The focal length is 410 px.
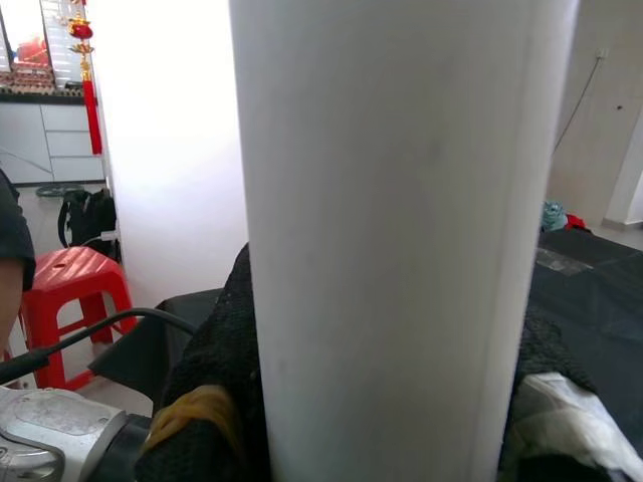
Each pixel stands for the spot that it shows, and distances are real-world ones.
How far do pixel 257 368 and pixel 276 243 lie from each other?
0.064ft

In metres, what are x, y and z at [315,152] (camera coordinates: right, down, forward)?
(-0.001, -0.011, 0.053)

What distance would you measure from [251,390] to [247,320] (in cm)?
1.1

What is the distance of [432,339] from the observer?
58 millimetres

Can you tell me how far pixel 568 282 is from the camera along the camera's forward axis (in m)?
0.555

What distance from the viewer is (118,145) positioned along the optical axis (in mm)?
1107

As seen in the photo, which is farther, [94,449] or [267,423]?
[94,449]

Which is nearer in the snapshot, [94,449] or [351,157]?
[351,157]

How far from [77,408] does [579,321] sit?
495 millimetres

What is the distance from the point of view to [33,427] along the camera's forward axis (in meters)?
0.187

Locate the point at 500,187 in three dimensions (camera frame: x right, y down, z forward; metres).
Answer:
(0.023, -0.007, 0.054)

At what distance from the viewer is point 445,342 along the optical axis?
0.059 metres

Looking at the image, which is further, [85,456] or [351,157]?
[85,456]

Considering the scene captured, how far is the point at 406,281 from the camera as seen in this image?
56mm

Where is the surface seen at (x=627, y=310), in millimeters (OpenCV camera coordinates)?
(369, 90, 494)

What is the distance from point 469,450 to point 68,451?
198 mm

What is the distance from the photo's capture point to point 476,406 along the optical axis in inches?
2.38

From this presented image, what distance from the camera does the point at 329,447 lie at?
0.186 feet

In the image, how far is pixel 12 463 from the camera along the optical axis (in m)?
0.175

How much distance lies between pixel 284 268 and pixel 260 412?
0.073 ft

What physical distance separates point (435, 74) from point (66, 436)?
22.5cm
